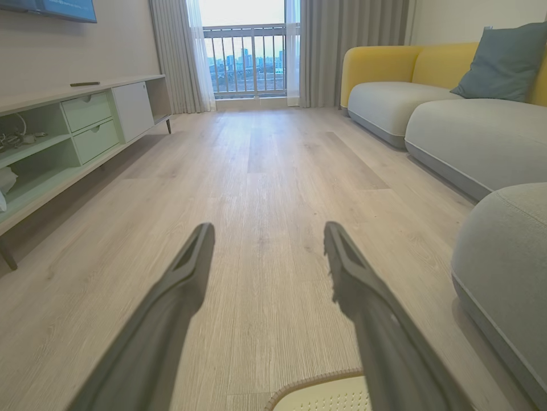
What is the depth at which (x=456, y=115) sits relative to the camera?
1.284 m

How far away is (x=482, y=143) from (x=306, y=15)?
296.2cm

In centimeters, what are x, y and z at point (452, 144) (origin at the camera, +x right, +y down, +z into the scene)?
(84.8, -28.8, 128.4)

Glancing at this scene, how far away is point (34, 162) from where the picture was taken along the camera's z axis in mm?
1276

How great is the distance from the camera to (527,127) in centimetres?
95.5

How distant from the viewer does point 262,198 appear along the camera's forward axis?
1352mm

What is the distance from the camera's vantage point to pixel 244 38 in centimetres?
349.6

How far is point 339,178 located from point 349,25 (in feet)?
9.038

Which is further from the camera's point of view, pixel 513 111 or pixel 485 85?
pixel 485 85

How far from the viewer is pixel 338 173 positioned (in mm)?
1571

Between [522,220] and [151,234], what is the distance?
113.5 centimetres

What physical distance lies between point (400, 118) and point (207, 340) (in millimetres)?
1733

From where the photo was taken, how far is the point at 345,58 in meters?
2.851

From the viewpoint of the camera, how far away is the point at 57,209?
1353mm

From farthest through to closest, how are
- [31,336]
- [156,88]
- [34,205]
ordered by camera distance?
[156,88], [34,205], [31,336]

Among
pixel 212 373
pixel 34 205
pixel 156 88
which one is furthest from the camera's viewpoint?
pixel 156 88

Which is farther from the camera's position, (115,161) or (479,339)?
(115,161)

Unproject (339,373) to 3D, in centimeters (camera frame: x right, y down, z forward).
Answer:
(10.2, 25.9, 43.2)

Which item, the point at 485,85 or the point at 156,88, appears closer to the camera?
the point at 485,85

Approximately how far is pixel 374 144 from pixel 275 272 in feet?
5.015

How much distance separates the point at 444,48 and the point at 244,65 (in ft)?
7.814

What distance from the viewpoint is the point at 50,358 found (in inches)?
26.12

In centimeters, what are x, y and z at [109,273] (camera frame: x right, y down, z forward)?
(-54.0, 22.5, 92.2)
